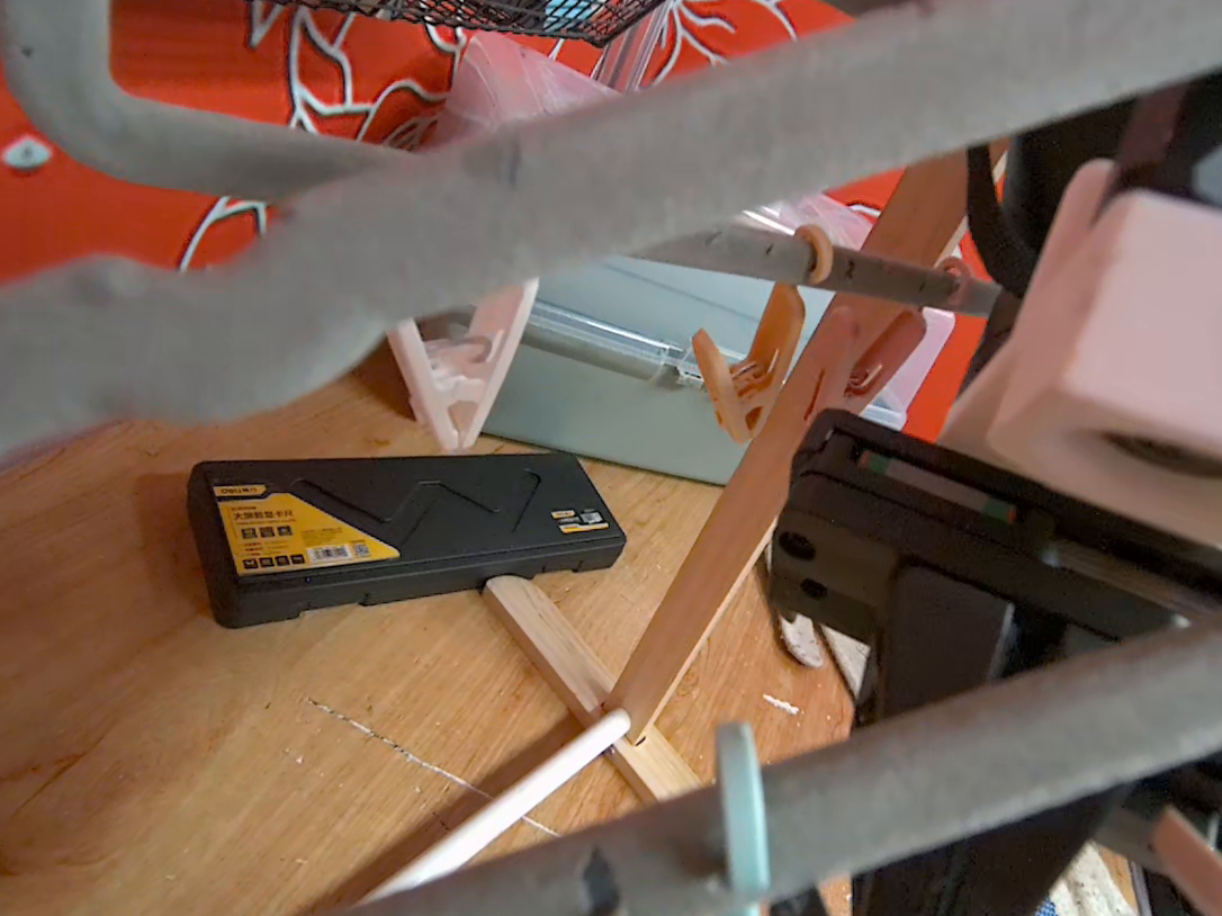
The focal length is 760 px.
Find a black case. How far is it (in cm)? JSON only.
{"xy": [467, 517], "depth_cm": 46.7}
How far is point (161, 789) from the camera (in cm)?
30.6
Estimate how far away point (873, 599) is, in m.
0.146
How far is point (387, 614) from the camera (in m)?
0.417
